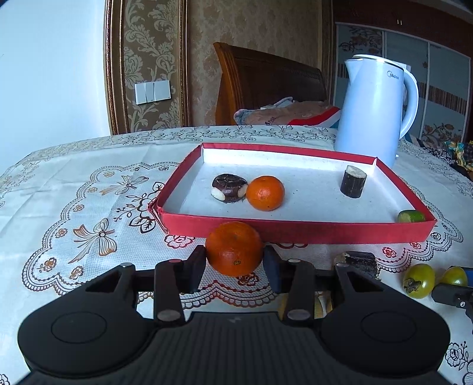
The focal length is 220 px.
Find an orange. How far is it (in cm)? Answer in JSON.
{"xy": [233, 246], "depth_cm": 14.0}
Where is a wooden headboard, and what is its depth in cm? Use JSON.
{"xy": [257, 79], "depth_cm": 126.4}
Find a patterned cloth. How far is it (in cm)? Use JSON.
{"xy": [74, 217], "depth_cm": 23.3}
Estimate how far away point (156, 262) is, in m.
0.185
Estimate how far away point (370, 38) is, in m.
2.277
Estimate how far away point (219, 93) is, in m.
1.157
